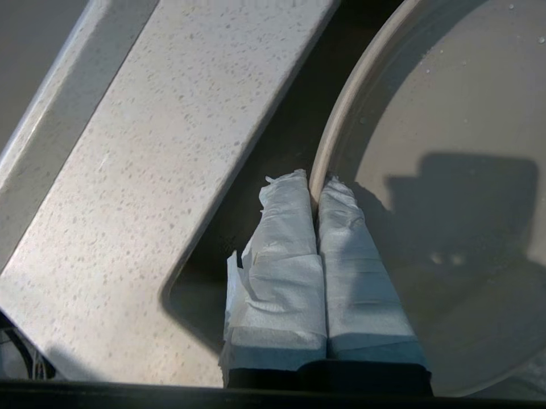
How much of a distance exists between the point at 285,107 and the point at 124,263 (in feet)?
0.620

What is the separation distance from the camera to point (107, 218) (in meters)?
0.314

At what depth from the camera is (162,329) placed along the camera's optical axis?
0.953 ft

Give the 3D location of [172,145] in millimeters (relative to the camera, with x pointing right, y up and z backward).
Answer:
(-83, 48, -300)

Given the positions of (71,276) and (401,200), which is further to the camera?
(71,276)

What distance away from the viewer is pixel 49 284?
0.328 metres

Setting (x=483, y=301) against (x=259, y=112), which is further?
(x=259, y=112)

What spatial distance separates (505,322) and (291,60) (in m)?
0.218

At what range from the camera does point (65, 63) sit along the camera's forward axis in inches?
12.20

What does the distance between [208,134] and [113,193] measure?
0.101m

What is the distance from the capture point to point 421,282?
0.161 m

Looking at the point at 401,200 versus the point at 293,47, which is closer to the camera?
the point at 401,200

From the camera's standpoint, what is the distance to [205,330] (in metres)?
0.285

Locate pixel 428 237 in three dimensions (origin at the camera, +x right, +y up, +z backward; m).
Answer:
(0.066, -0.014, -0.154)

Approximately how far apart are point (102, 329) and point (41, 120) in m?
0.189

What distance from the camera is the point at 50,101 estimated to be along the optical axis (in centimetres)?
31.6

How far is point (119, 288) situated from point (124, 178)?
0.094m

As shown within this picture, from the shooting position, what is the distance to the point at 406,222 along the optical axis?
0.148 metres

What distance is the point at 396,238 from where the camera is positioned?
15.1cm

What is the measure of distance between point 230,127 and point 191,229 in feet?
0.281

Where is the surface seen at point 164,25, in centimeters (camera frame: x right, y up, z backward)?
(-9.2, 15.3, -31.0)
